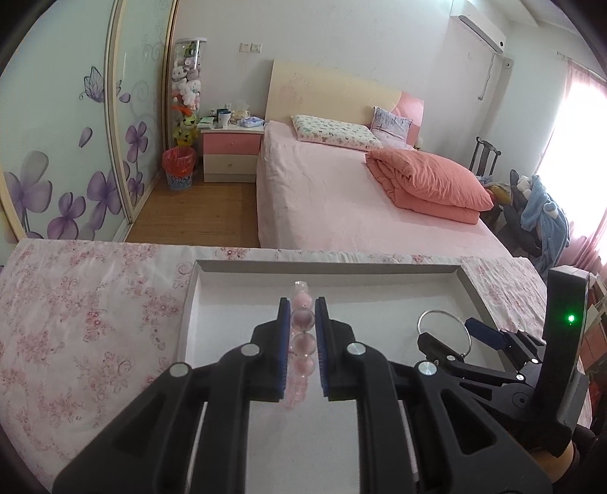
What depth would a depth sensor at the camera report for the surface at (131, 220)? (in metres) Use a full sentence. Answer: The depth of the surface at (131, 220) is 1.21m.
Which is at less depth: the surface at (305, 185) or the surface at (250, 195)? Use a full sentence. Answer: In the depth comparison of the surface at (305, 185) and the surface at (250, 195), the closer one is the surface at (305, 185).
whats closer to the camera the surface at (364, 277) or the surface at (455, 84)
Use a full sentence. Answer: The nearer to the camera, of the surface at (364, 277) and the surface at (455, 84), is the surface at (364, 277).
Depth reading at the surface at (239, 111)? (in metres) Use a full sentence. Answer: The depth at the surface at (239, 111) is 1.56m.
